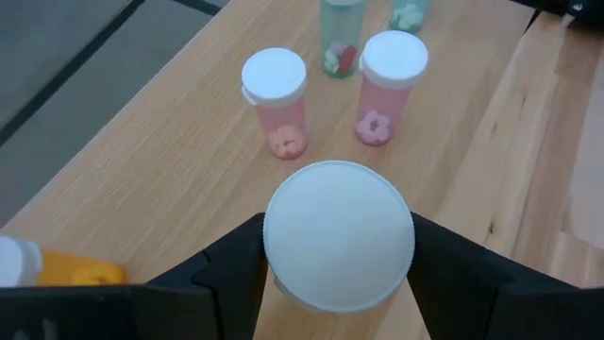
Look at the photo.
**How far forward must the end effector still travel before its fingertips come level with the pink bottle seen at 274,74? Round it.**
4 centimetres along the approach axis.

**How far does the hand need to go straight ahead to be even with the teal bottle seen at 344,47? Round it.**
Approximately 10 centimetres.

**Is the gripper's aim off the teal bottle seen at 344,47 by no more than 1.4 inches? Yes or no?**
no

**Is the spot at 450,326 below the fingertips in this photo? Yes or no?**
Yes.

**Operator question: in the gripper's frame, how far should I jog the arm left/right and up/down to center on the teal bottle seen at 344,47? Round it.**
Aligning the claw with the teal bottle seen at 344,47 in the gripper's own frame takes 1 centimetre to the right and 6 centimetres up.

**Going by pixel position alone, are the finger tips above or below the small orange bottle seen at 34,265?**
The finger tips appear above the small orange bottle seen at 34,265 in the photo.

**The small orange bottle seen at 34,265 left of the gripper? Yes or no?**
yes

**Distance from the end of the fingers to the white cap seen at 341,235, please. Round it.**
The fingertips are 2 centimetres from the white cap seen at 341,235.

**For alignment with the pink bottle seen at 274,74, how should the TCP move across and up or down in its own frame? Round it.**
In the tool frame, pointing the fingers straight at the pink bottle seen at 274,74 calls for a shift of 2 centimetres to the left and 5 centimetres up.

